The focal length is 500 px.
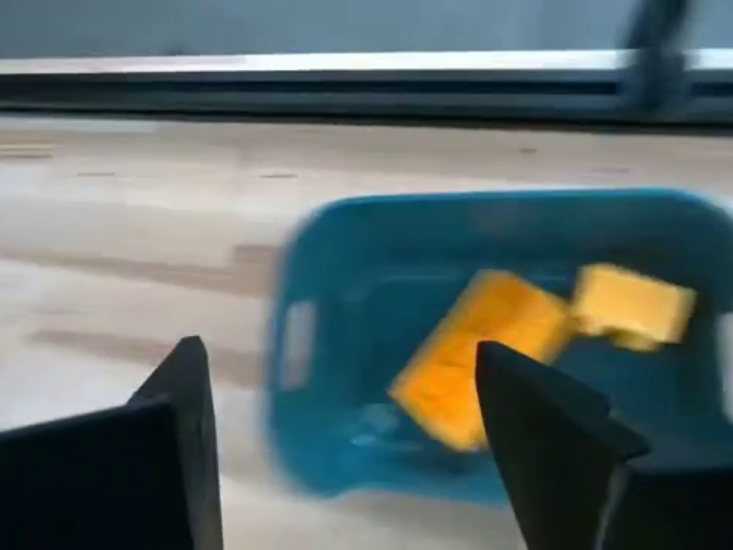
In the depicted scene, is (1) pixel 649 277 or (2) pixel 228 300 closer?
(1) pixel 649 277

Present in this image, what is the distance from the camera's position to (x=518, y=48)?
25.9 cm

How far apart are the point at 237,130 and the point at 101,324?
13.2 cm

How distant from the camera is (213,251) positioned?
263 millimetres

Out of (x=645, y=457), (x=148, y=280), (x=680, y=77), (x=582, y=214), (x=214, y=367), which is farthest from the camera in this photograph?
(x=148, y=280)

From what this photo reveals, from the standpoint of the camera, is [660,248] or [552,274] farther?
[552,274]

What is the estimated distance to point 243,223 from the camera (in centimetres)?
26.3

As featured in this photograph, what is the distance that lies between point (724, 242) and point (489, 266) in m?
0.086

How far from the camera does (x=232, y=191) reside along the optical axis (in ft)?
0.884

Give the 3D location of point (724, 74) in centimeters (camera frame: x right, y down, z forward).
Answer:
(14.8, -8.3, 20.6)

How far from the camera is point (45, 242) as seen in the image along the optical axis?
293 millimetres

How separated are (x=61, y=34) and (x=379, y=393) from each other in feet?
1.140

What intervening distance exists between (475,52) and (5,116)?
1.022ft

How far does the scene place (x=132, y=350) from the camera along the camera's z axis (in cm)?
26.0

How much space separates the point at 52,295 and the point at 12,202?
0.077 m

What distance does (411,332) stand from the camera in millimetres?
226

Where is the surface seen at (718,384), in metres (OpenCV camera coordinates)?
(0.119, 0.037, 0.168)

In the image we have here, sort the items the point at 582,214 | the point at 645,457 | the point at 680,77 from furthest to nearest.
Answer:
1. the point at 680,77
2. the point at 582,214
3. the point at 645,457

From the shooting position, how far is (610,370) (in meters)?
0.197

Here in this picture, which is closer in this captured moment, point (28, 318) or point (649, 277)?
point (649, 277)

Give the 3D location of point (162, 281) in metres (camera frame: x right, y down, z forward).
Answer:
(-0.111, 0.004, 0.266)

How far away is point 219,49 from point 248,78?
59mm

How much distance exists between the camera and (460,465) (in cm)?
20.5
